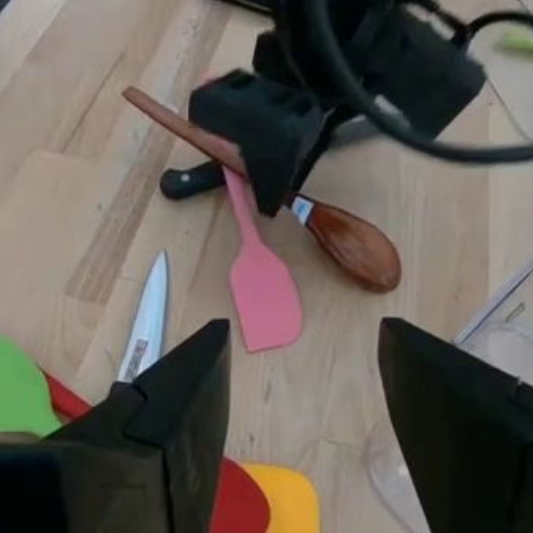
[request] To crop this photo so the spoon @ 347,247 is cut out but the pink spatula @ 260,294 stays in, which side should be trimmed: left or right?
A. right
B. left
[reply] A
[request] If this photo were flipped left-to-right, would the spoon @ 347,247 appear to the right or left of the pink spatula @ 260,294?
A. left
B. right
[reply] A
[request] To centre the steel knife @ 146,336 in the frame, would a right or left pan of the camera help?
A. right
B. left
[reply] B
